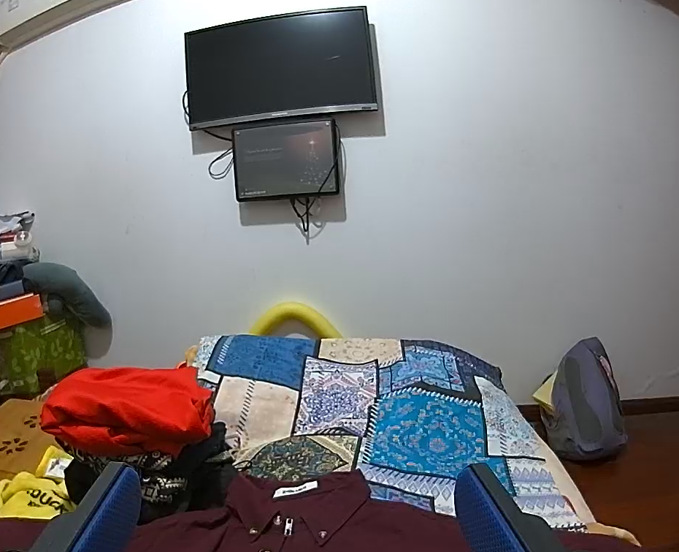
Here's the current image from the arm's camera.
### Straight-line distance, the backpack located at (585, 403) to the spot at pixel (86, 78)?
2.35 meters

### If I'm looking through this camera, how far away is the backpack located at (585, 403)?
1.41 meters

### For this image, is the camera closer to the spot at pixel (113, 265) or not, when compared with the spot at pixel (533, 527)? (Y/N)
N

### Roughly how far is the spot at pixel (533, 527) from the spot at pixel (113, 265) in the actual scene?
1.93 meters

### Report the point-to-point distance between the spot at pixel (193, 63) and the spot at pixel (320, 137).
0.57 meters

